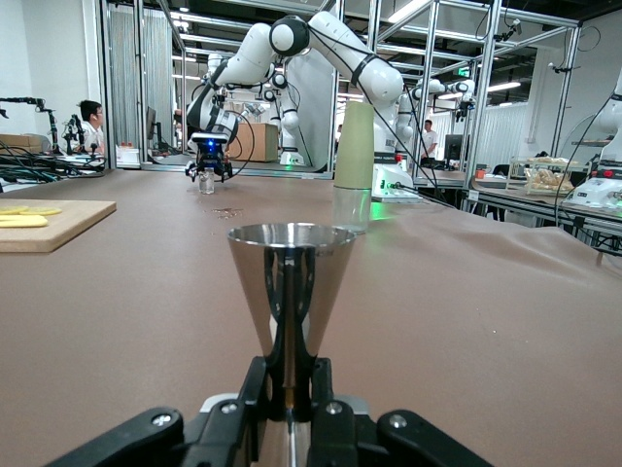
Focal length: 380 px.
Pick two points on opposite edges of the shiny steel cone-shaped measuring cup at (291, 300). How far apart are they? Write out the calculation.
Actual span ≈ 7.1 cm
Edges: (291, 224), (291, 416)
Apparent span = 416 - 224 = 192 px
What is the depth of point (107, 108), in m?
1.623
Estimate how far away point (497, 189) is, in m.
2.079
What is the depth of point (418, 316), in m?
0.355
